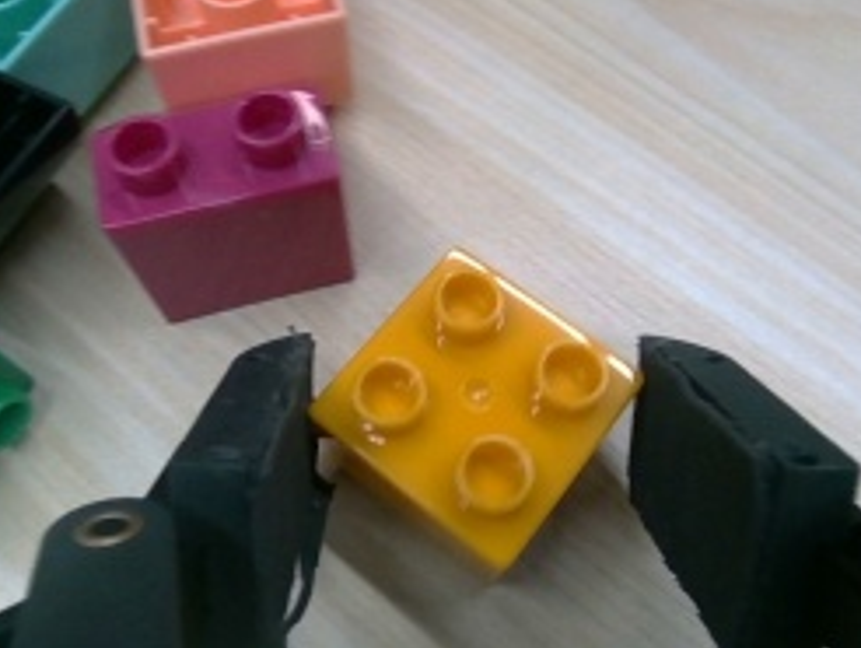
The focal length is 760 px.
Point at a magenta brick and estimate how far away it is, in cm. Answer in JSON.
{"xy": [215, 176], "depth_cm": 10.0}
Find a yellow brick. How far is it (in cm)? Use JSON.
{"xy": [474, 404], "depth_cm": 8.6}
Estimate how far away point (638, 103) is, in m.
0.140
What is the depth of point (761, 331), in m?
0.122
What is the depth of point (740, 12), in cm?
14.9
